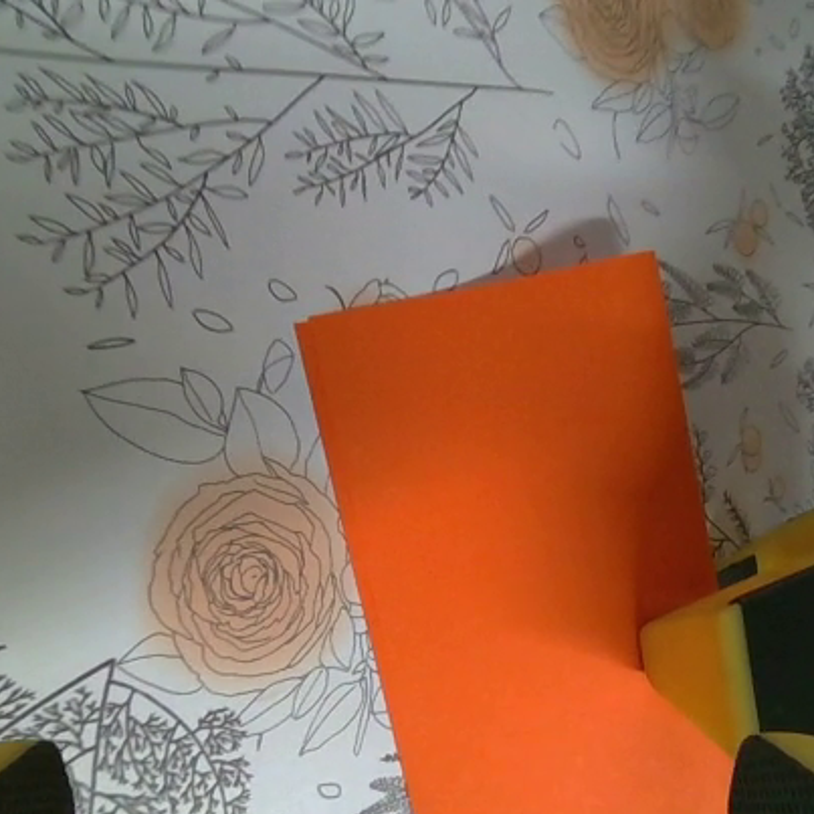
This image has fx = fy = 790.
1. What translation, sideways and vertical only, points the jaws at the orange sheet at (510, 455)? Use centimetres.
It needs 2.6 centimetres right and 0.2 centimetres up.
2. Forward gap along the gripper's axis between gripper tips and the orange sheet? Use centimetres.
It's 9.1 centimetres.
